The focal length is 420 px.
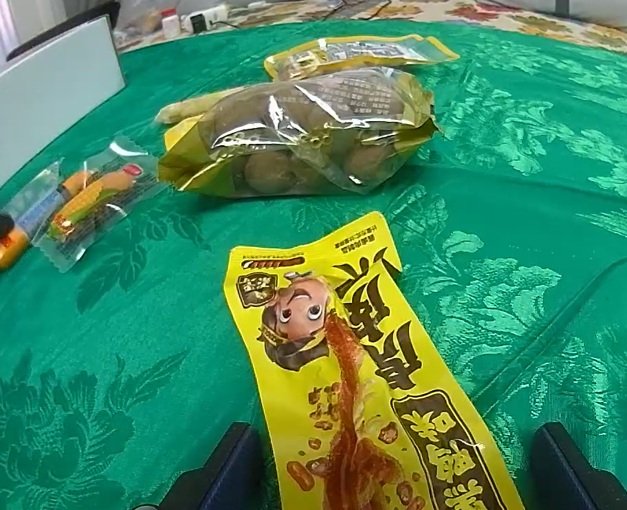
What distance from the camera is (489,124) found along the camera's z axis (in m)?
0.25

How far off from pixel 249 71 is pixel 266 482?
1.247 ft

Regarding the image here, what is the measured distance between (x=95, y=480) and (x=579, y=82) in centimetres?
44.0

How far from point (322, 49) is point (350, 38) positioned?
3.9 cm

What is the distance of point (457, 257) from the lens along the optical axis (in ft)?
0.54

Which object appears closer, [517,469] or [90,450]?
[517,469]

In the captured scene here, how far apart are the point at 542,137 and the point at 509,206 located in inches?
3.43

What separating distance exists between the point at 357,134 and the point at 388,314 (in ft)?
0.26

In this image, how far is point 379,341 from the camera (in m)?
0.13

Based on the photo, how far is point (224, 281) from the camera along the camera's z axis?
0.564 ft

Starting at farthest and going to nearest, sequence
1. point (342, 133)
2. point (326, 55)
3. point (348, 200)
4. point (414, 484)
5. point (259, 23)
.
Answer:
point (259, 23) > point (326, 55) > point (348, 200) > point (342, 133) > point (414, 484)

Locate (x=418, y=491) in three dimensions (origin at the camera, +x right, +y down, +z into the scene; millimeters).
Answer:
(25, 59, 92)

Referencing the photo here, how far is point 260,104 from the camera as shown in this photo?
18.3 cm

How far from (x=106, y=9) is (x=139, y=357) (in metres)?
2.03

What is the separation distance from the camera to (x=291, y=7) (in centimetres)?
107.7

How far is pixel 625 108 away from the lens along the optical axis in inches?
10.56

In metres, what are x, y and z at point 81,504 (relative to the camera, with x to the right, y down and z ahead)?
(-0.085, 0.079, 0.111)

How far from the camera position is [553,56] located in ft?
1.22

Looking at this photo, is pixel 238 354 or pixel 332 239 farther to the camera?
pixel 332 239

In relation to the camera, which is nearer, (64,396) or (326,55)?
(64,396)

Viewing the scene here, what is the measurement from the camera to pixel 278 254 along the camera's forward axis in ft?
0.59

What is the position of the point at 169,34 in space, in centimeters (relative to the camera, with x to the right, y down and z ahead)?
(-44.9, -66.0, 109.2)

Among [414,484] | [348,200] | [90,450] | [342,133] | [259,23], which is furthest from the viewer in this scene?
[259,23]
